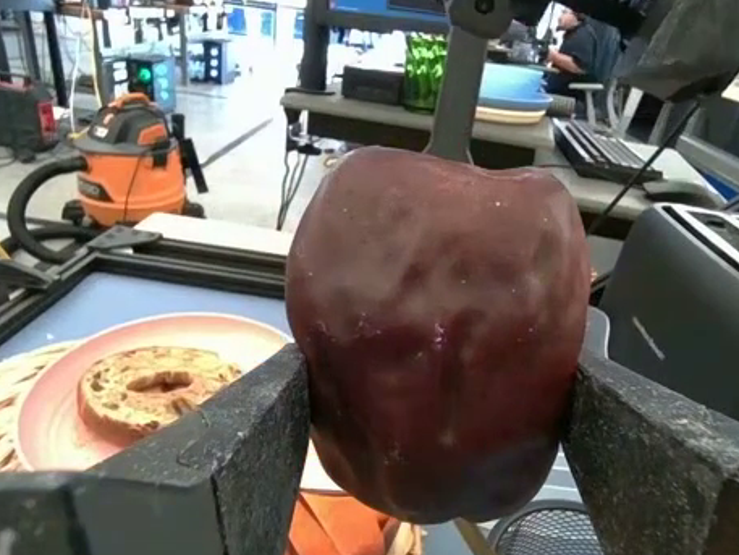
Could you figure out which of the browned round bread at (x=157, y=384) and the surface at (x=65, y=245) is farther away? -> The surface at (x=65, y=245)
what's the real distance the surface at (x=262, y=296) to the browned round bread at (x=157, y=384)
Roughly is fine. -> 0.19 metres
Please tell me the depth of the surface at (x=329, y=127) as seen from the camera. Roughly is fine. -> 0.89 metres
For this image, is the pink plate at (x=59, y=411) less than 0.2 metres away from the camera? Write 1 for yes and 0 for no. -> 0
